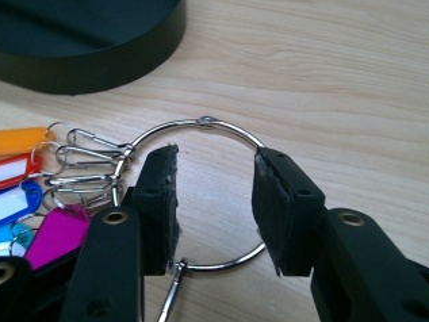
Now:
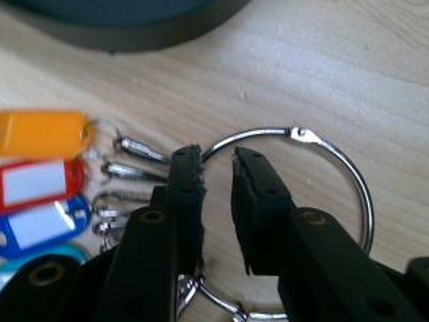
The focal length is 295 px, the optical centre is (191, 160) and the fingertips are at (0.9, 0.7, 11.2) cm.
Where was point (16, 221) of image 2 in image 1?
out of view
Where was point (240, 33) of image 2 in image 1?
[159, 77]
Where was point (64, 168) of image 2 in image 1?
[26, 160]
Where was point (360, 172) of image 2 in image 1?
[262, 144]
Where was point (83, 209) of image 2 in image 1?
[37, 190]
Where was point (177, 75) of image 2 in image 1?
[118, 102]
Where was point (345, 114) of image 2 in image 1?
[239, 110]
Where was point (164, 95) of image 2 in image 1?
[109, 114]
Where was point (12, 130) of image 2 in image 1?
out of view
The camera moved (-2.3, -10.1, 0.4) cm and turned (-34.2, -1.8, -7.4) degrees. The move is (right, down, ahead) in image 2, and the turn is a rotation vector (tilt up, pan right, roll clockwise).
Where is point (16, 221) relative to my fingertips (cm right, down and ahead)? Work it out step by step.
Match in image 1: out of view, so can't triangulate
Depth ≈ 12.7 cm
Right of the camera = (x − centre x) × depth ÷ focal length = (16 − 191) × 12.7 ÷ 295 = -7.5 cm
Down from the camera = (y − centre y) × depth ÷ focal length = (221 − 160) × 12.7 ÷ 295 = 2.6 cm
From the fingertips = (right, down, depth) − fingertips = (-7.5, 2.6, 12.7) − (0.9, 0.7, 11.2) = (-8.4, 1.9, 1.5) cm
Between the fingers? no
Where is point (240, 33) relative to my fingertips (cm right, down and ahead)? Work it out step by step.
Match in image 1: (159, 77)
Lens distortion: small
Corrected for the turn = (159, 77) rotated by (34.2, 1.8, 7.4) degrees = (187, -195)
Shift in y = -195 − 33 = -228 px
Pixels from centre = -195 − 160 = -355 px
Depth = (focal length × move down − pixels from centre × move ahead) ÷ shift = (295 × (-10.1) − (-355) × 0.4) ÷ (-228) = (-2979.5 − (-142)) ÷ (-228) = -2837.5 ÷ (-228) = 12.4 cm
Right of the camera = (x − centre x) × depth ÷ focal length = (240 − 191) × 12.4 ÷ 295 = 2.1 cm
Down from the camera = (y − centre y) × depth ÷ focal length = (33 − 160) × 12.4 ÷ 295 = -5.3 cm
From the fingertips = (right, down, depth) − fingertips = (2.1, -5.3, 12.4) − (0.9, 0.7, 11.2) = (1.2, -6.0, 1.2) cm
Between the fingers? no
